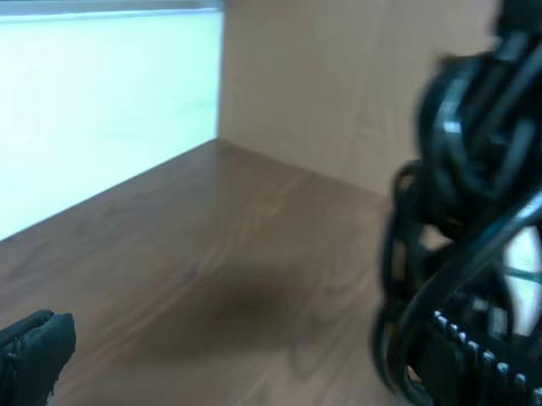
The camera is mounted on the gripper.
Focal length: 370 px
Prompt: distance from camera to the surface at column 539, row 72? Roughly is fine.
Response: 11 cm

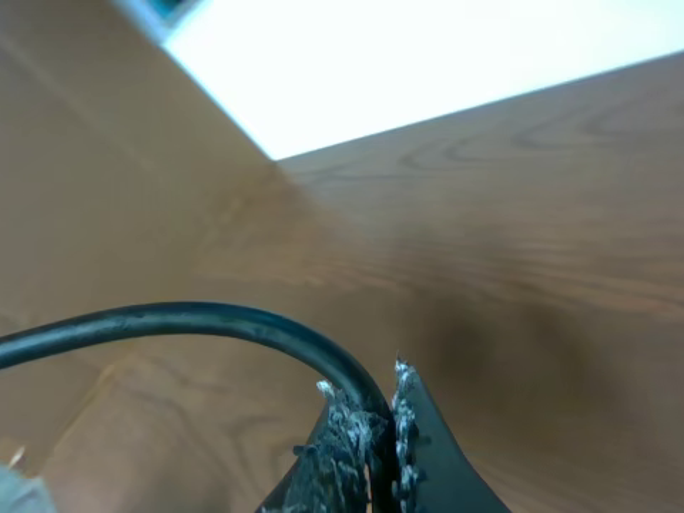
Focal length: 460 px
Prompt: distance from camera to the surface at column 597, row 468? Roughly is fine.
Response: 30 cm

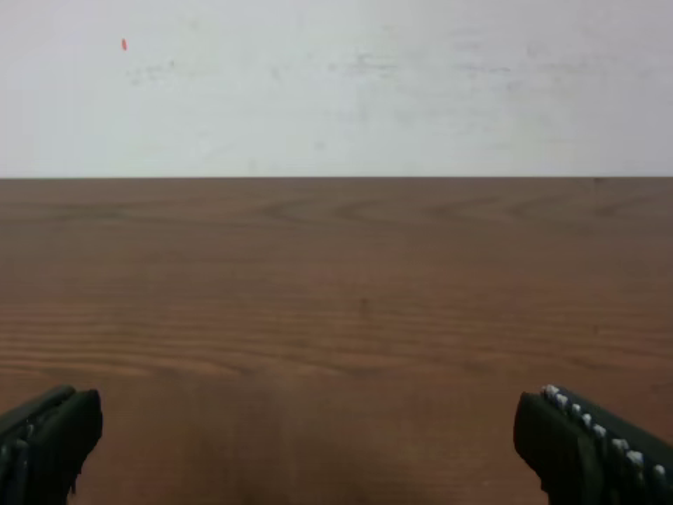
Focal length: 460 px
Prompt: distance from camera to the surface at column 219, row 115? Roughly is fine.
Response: 57 cm

